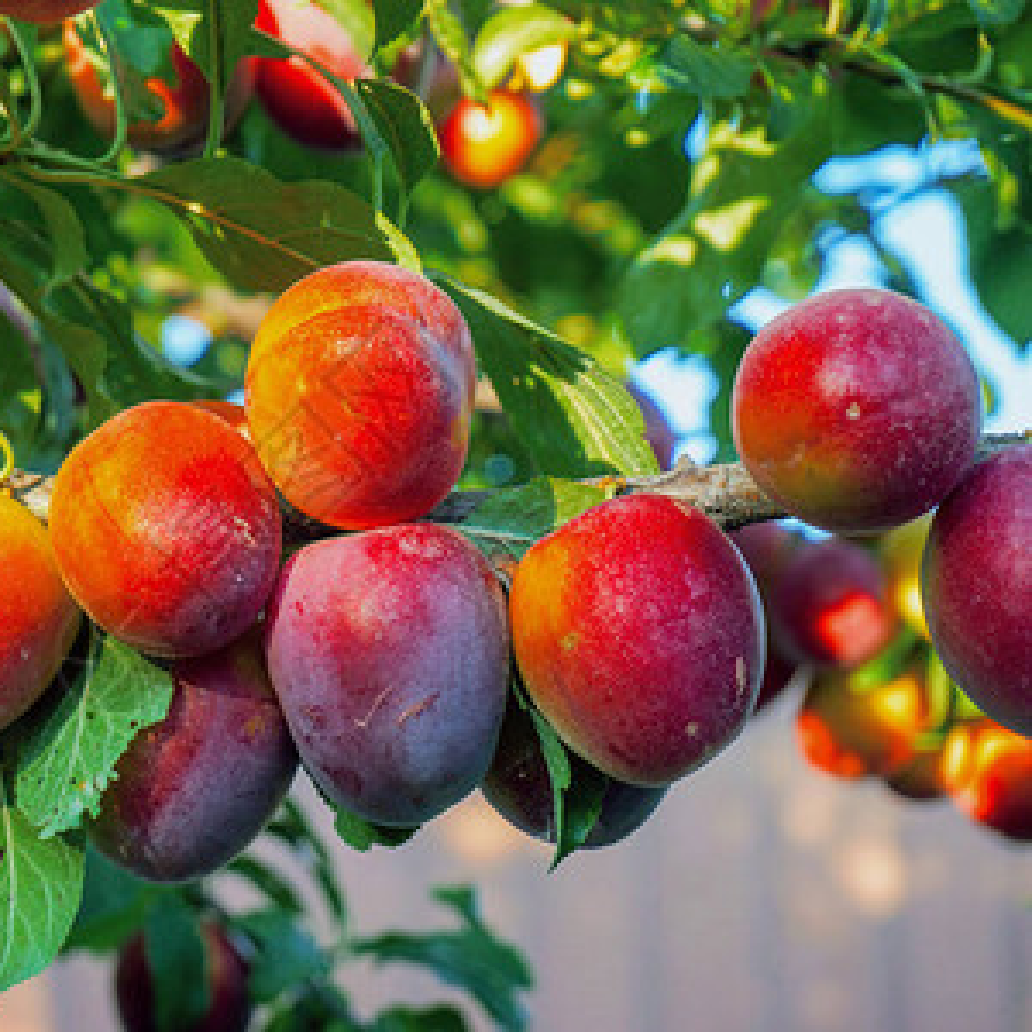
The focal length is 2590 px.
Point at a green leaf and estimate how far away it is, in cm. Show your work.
Location: (273, 221)
Opposite edges: (132, 184), (417, 259)
Span in the image = √((417 − 132)² + (259 − 184)²) = 295 px
True span ≈ 5.8 cm
Distance from the camera = focal length × true span / span in the image = 2590 × 5.8 / 295 = 50.9 cm
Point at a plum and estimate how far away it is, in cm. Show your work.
Location: (390, 669)
Opposite edges: (380, 531), (404, 823)
Span in the image = √((404 − 380)² + (823 − 531)²) = 293 px
True span ≈ 4.9 cm
Distance from the camera = focal length × true span / span in the image = 2590 × 4.9 / 293 = 43.3 cm
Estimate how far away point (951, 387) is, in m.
0.42
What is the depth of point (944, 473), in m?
0.42
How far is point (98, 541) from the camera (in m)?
0.43
